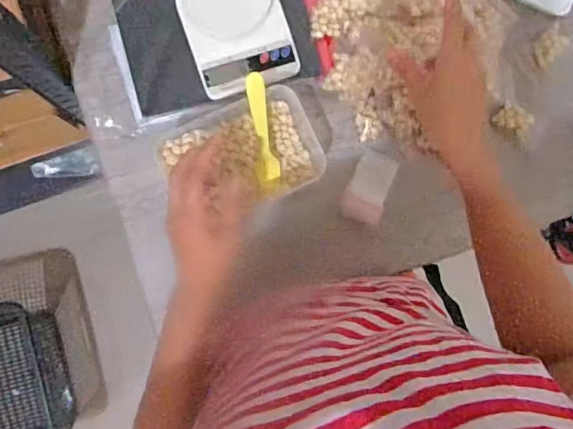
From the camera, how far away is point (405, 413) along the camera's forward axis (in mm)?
279

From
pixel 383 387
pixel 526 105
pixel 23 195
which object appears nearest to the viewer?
pixel 383 387

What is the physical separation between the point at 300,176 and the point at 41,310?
103.1 centimetres

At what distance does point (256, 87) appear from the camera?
23.54 inches

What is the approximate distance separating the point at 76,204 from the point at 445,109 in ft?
3.404

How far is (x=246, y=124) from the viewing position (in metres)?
0.658

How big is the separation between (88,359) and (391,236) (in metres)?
1.038

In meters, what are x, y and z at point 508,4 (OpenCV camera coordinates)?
(0.310, -0.294, 0.715)

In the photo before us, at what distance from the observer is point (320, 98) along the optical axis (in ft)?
2.292

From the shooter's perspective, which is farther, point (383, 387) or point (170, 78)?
point (170, 78)

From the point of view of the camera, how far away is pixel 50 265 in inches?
54.38

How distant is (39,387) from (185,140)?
42.42 inches

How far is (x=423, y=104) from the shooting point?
26.97 inches

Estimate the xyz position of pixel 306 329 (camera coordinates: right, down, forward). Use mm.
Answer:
(17, 98, 428)

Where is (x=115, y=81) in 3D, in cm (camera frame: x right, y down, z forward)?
(-23.0, -17.8, 67.2)

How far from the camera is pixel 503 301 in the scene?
18.74 inches

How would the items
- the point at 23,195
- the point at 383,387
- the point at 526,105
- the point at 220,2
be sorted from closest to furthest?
the point at 383,387
the point at 220,2
the point at 526,105
the point at 23,195

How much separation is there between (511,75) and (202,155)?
473mm

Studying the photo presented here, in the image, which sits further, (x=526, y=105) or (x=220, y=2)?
(x=526, y=105)

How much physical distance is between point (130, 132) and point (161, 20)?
156 millimetres

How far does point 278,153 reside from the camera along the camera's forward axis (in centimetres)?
66.5

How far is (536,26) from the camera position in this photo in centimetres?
72.5

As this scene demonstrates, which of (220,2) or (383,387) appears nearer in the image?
(383,387)
